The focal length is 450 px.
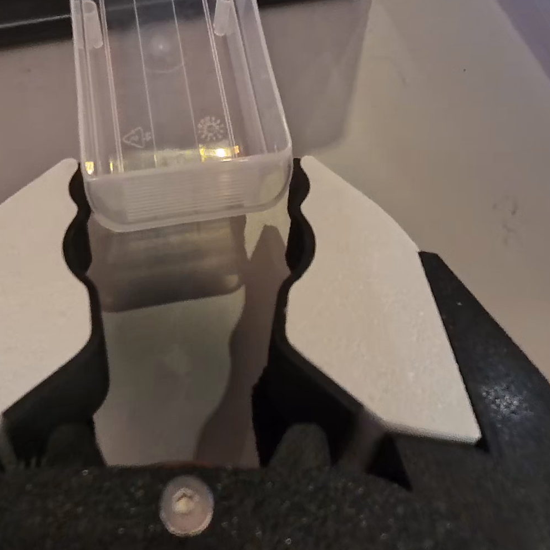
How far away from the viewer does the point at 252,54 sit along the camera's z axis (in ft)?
0.43

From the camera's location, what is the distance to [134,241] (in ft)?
0.51

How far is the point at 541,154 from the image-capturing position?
200 mm

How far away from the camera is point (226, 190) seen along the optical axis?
0.382 feet

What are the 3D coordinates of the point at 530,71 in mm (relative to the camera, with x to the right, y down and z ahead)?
(111, -92, 209)

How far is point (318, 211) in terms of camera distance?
104 mm

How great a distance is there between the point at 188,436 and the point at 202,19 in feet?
0.48

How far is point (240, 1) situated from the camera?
13.1 cm

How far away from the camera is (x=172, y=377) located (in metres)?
0.15

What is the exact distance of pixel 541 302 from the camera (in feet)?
0.61

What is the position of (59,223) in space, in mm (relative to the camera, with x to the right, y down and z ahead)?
(-47, -11, 90)

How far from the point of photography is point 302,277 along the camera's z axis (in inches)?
3.45

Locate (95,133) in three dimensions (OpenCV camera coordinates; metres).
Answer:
(-0.055, -0.043, 0.125)
